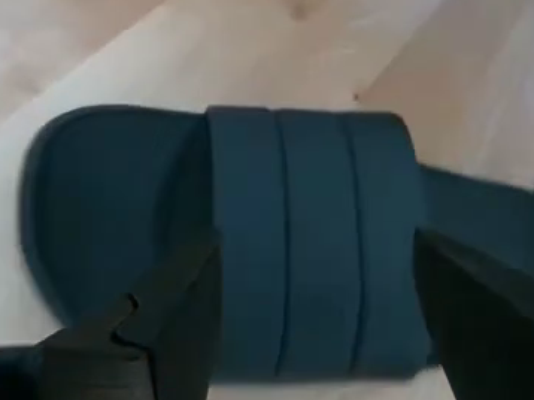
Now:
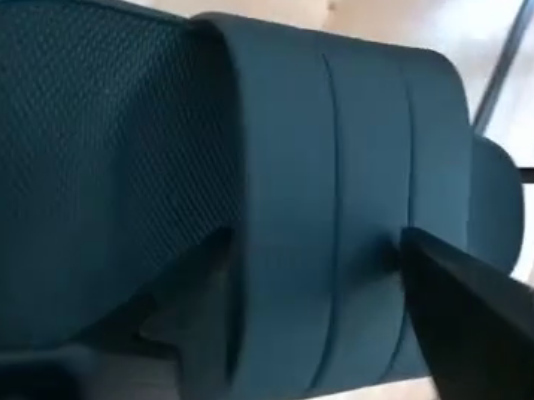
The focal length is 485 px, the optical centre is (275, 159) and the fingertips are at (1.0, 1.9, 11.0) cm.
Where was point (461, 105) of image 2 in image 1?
[408, 148]
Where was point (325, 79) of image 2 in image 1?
[277, 141]
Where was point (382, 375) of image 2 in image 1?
[349, 370]
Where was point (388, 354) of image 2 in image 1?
[348, 349]
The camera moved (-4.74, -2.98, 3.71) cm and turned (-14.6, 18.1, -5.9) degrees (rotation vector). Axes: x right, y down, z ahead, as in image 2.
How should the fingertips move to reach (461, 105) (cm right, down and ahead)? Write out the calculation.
In image 1: (408, 148)
Lens distortion: small
Corrected for the turn = (408, 148) rotated by (14.6, -18.1, 5.9) degrees = (260, 29)
Disparity in x = 260 - 461 = -201 px
Pixels from centre = 260 - 275 = -15 px
Depth = (focal length * move right - pixels from centre * move ahead) / disparity = (485 * (-4.74) - (-15) * 3.71) / (-201) = (-2298.9 - (-55.65)) / (-201) = -2243.25 / (-201) = 11.2 cm
Right of the camera = (x - centre x) * depth / focal length = (461 - 275) * 11.2 / 485 = 4.3 cm
Down from the camera = (y - centre y) * depth / focal length = (105 - 159) * 11.2 / 485 = -1.2 cm
Offset = (right, down, depth) - fingertips = (4.3, -1.2, 11.2) - (1.0, 1.9, 11.0) = (3.3, -3.1, 0.2) cm
Between the fingers? no
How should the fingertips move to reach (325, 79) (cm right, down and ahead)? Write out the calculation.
In image 1: (277, 141)
Lens distortion: small
Corrected for the turn = (277, 141) rotated by (14.6, -18.1, 5.9) degrees = (124, 0)
Disparity in x = 124 - 325 = -201 px
Pixels from centre = 124 - 275 = -151 px
Depth = (focal length * move right - pixels from centre * move ahead) / disparity = (485 * (-4.74) - (-151) * 3.71) / (-201) = (-2298.9 - (-560.21)) / (-201) = -1738.69 / (-201) = 8.7 cm
Right of the camera = (x - centre x) * depth / focal length = (325 - 275) * 8.7 / 485 = 0.9 cm
Down from the camera = (y - centre y) * depth / focal length = (79 - 159) * 8.7 / 485 = -1.4 cm
Offset = (right, down, depth) - fingertips = (0.9, -1.4, 8.7) - (1.0, 1.9, 11.0) = (-0.1, -3.3, -2.3) cm
Between the fingers? no
